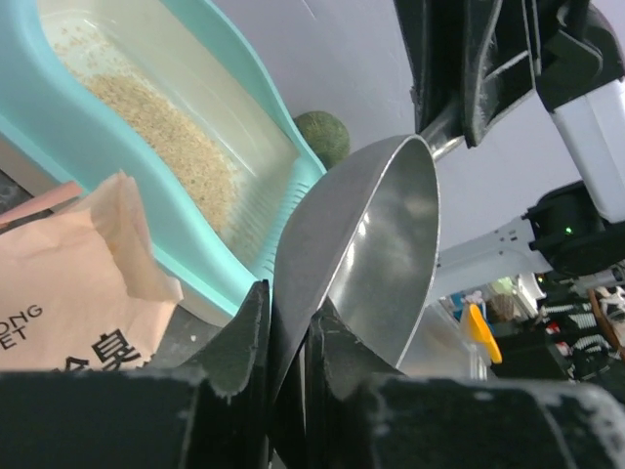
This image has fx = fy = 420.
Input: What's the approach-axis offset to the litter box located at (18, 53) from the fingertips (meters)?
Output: ~0.231 meters
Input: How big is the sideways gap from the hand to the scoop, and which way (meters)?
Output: right by 0.012 meters
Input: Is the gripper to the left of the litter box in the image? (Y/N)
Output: N
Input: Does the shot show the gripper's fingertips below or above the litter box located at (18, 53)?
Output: below
